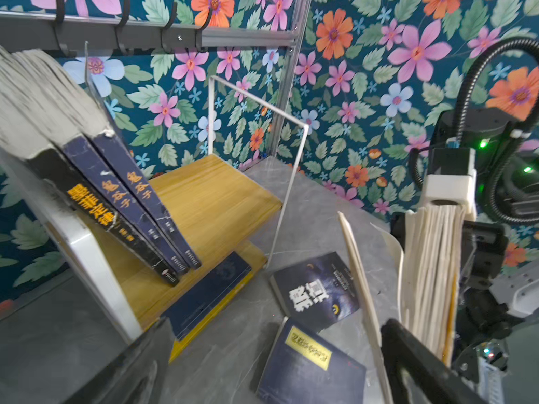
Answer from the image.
Along its own axes, the gripper should go toward the navy book at <311, 372> by 5.6cm to the right and 36.3cm down.
Relative to the end effector, the yellow label at <299, 340> falls on the right.
Moving straight along its axis, the tool tip reaches the level of the navy book at <311, 372> after 17.8cm.
Moving straight along its axis, the tool tip reaches the level of the yellow label at <299, 340> after 21.7cm.
In the gripper frame, the vertical correction needed to align with the yellow label at <299, 340> is 33.6cm down.
